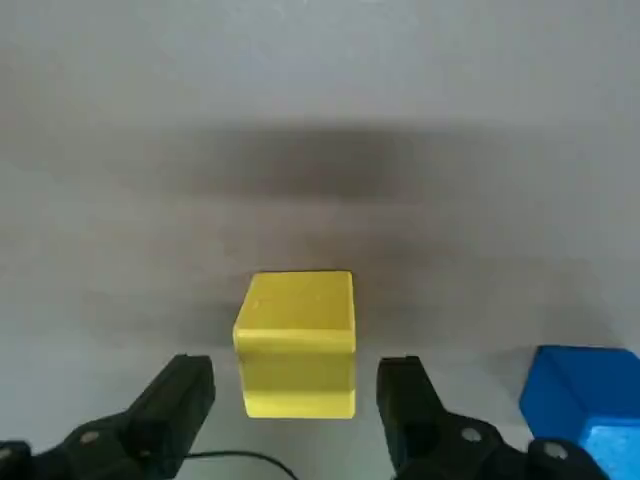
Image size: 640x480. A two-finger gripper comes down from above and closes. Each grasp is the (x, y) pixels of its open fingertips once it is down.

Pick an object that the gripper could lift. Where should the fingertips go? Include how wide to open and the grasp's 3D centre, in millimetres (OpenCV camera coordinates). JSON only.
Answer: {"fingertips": [[229, 332], [376, 333]], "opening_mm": 70, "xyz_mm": [-10, 42, 185]}

